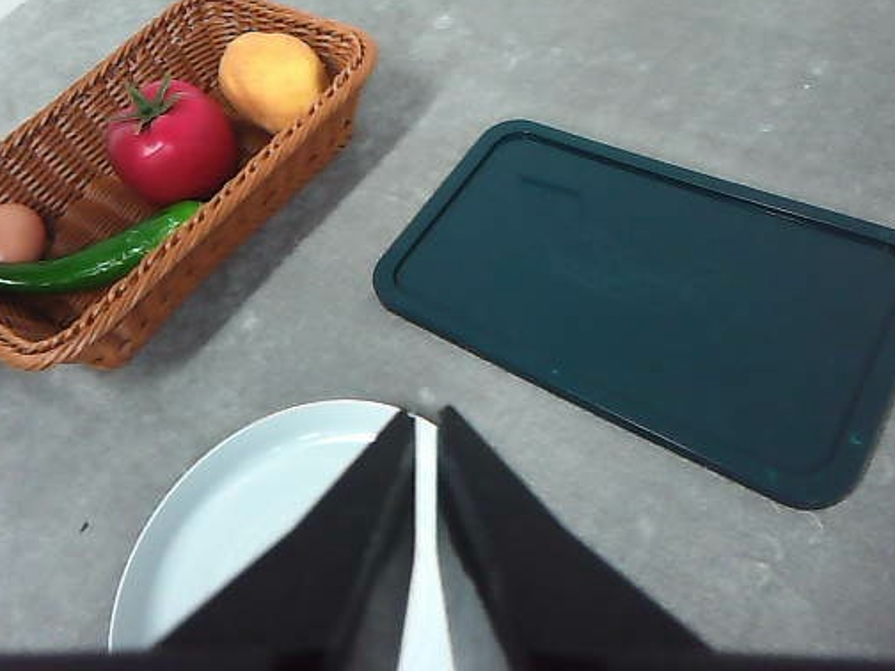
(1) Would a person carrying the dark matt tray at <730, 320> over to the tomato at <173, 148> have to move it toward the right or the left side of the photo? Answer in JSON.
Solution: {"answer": "left"}
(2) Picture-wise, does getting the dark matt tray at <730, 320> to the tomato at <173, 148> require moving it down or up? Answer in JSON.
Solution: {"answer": "up"}
